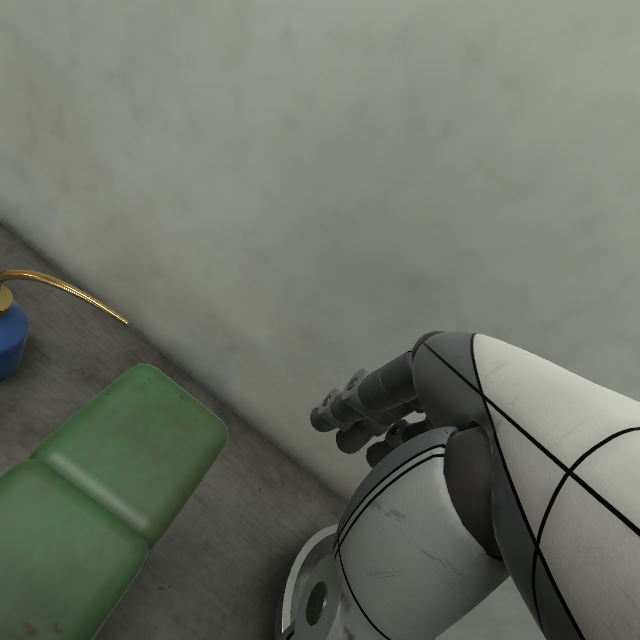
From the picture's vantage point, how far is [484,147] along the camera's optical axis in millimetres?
341

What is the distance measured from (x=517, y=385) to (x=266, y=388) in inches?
19.78

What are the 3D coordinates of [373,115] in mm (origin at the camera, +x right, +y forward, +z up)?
(46, 356, 176)

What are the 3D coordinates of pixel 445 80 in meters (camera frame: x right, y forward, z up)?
(0.099, 0.327, 0.189)

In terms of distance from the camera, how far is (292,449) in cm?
61.2

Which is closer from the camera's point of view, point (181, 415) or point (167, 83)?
point (181, 415)

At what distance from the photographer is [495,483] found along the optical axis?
0.235 ft

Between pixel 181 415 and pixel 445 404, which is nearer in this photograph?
pixel 445 404

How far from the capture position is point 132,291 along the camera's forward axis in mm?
558

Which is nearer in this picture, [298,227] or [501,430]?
[501,430]

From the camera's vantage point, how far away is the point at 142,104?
1.379 ft

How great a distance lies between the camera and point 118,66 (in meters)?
0.409

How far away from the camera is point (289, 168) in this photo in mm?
403

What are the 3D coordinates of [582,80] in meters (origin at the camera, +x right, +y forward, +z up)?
(0.190, 0.300, 0.174)

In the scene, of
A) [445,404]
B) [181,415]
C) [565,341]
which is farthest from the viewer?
[565,341]

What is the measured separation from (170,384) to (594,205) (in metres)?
0.348

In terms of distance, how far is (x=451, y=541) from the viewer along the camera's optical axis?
2.97 inches

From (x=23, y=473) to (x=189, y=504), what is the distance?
361mm

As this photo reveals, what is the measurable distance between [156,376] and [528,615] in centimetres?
70.3

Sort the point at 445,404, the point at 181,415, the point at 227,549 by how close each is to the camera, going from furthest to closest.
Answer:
the point at 227,549
the point at 181,415
the point at 445,404

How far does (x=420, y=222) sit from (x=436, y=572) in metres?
0.348

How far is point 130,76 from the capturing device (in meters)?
0.410
